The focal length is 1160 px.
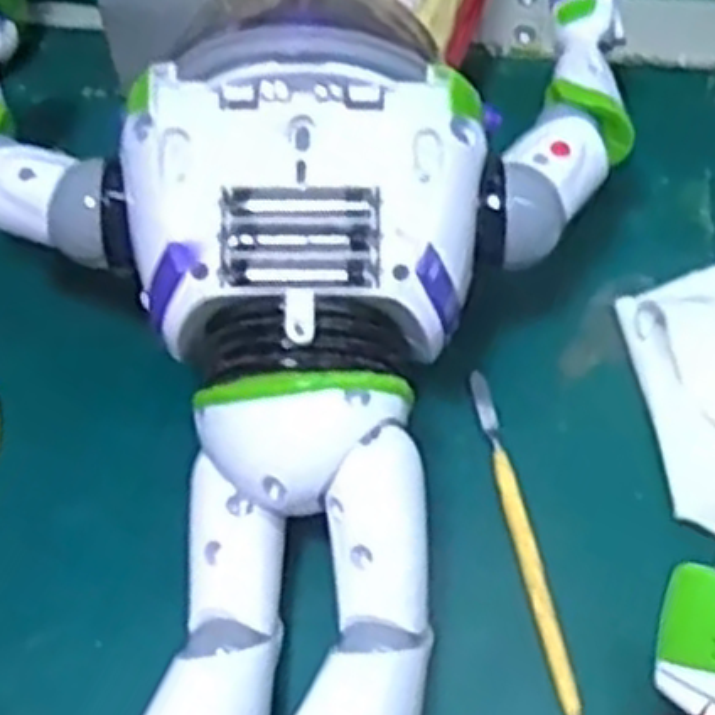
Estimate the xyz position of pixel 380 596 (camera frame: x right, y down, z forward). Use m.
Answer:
(0.007, 0.074, 0.358)

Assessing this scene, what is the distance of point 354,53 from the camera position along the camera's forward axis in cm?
38.0

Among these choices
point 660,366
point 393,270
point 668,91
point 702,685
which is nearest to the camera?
point 702,685

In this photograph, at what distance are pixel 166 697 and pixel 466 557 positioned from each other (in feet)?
0.376

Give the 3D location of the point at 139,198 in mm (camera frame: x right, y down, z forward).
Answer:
(-71, -52, 380)

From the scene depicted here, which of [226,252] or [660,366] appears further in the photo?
[660,366]

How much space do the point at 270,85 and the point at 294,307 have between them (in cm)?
7.4

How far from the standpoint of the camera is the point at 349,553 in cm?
35.8

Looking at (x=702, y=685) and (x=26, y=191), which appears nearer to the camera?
(x=702, y=685)

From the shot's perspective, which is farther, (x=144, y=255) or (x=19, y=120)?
(x=19, y=120)

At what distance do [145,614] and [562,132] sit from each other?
0.221 meters

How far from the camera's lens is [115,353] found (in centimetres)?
45.1

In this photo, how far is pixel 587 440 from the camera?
1.378 feet

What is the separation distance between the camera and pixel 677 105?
0.505 meters

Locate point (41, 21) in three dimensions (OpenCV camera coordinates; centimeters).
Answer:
(-14.4, -15.3, 53.8)

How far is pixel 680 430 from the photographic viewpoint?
0.413 m

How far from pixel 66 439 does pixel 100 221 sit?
89 mm

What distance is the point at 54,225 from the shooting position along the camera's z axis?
0.394 meters

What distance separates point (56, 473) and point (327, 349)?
0.127m

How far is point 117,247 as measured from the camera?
0.390 m

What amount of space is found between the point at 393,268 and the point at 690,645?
14.4 cm

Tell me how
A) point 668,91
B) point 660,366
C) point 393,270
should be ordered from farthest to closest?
point 668,91 > point 660,366 > point 393,270

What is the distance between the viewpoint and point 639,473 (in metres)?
0.411
